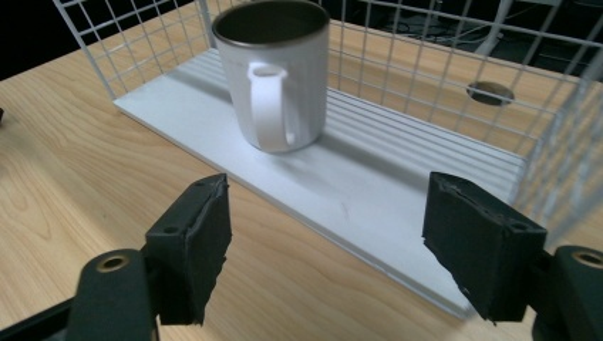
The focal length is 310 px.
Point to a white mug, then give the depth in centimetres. 275,76, 20.2 cm
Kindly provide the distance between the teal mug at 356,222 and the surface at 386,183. No teal mug in view, so I can't say.
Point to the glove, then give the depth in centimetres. I can't tell, because I don't see any glove.
